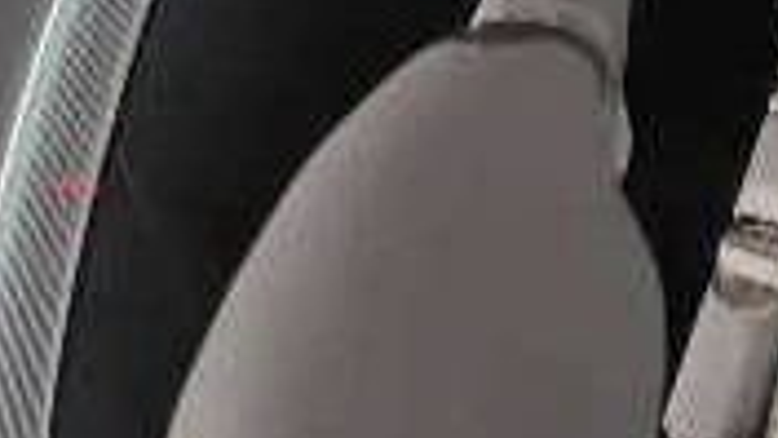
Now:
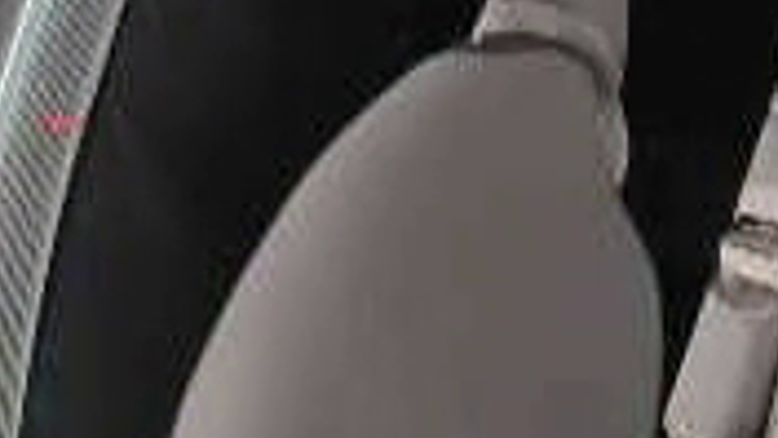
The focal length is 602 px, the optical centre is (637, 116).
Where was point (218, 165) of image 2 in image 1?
[230, 220]
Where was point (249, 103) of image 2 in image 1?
[259, 156]
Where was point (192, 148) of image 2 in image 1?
[204, 202]
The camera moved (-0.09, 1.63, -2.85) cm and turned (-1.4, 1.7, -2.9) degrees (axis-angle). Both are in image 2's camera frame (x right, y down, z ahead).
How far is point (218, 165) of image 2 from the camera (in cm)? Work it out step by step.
Match in image 1: (230, 220)
Lens distortion: too large to triangulate
Estimated depth ≈ 97.2 cm
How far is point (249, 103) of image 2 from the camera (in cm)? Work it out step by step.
Match in image 1: (259, 156)
Lens distortion: too large to triangulate
Estimated depth ≈ 98.3 cm
